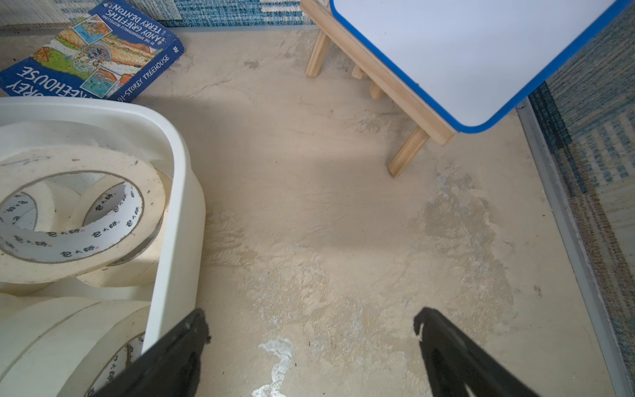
### Using depth, how far is pixel (385, 327) from pixel (96, 210)?
Roughly 31.9 centimetres in a straight line.

### Using depth, how far is pixel (556, 332) from pixel (72, 58)?
Roughly 65.9 centimetres in a straight line.

### Using depth, how far is pixel (224, 255) from pixel (322, 285)?
Roughly 11.2 centimetres in a straight line.

### What is the depth value of pixel (224, 255)?
Pixel (224, 255) sits about 24.9 centimetres away.

### Would pixel (556, 332) be farther from the viewpoint than pixel (102, 332)? Yes or no?
Yes

